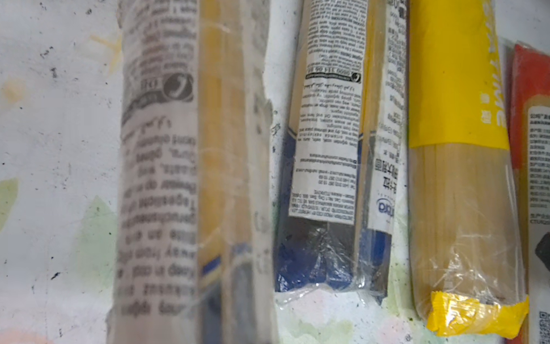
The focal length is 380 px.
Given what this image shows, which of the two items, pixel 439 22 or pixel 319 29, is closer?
pixel 319 29

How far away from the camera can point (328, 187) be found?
23.9 cm

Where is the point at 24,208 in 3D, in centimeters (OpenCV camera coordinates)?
(-13.1, 1.8, 17.8)

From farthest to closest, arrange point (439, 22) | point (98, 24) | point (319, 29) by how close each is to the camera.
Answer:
1. point (439, 22)
2. point (319, 29)
3. point (98, 24)

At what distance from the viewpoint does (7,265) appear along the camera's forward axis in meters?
0.17

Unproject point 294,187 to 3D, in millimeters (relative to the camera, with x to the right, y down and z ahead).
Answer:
(10, 9, 242)

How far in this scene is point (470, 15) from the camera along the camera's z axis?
1.064 feet

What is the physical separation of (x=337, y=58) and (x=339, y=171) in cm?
6.7

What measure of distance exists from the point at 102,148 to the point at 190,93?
154 mm

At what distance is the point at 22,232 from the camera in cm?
17.6

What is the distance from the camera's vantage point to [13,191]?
0.578 ft

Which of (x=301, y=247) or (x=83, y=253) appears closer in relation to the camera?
(x=83, y=253)

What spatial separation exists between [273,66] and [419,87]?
0.375ft

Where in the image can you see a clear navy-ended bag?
(194, 118)

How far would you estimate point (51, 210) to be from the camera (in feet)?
0.60

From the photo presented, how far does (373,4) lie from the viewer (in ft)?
0.89

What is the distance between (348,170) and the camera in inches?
9.63

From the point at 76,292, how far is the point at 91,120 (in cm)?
8.9
